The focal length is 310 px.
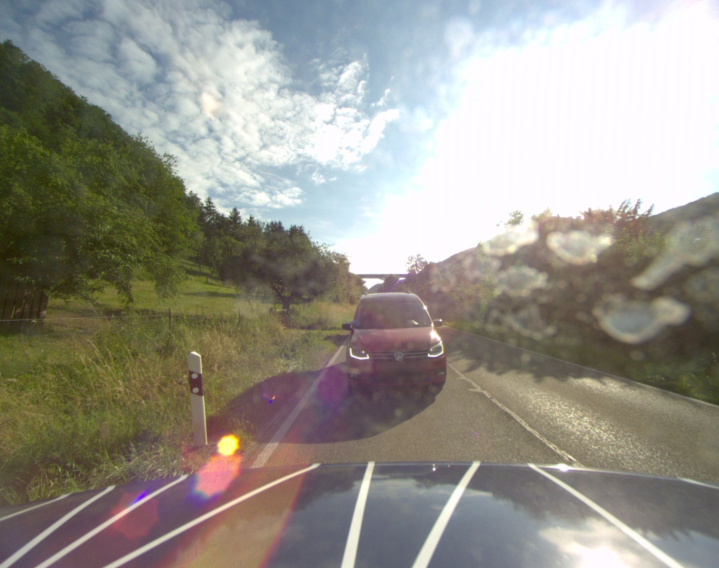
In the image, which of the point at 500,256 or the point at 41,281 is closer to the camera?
the point at 41,281

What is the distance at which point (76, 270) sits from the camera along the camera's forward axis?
8939 mm

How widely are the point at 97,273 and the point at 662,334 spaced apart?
18.3 metres

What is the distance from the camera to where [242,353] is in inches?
309

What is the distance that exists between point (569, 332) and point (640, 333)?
4265mm

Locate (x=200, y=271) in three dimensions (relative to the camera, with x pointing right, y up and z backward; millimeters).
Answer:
(-27954, 1978, -56904)

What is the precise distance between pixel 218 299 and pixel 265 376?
27.5 meters

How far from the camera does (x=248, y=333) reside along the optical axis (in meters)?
10.6

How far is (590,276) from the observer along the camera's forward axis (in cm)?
1225

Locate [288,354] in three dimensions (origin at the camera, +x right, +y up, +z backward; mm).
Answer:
(-1944, -1983, -8649)

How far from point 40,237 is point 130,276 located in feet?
11.4

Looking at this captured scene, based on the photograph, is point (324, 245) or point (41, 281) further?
point (324, 245)

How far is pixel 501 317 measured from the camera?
2018 centimetres

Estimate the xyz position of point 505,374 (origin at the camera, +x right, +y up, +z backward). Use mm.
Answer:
(3292, -2040, -6723)

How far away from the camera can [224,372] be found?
640cm

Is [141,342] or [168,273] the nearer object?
[141,342]

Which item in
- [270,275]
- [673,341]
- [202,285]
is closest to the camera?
[673,341]

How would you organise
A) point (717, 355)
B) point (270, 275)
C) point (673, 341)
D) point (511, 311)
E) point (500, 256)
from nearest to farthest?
point (717, 355)
point (673, 341)
point (511, 311)
point (500, 256)
point (270, 275)

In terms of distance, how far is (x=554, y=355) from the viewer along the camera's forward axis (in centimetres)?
854

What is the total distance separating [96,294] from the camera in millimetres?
11296

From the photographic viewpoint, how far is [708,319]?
852 cm

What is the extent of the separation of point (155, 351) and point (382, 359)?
16.6 ft

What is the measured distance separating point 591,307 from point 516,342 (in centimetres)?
370
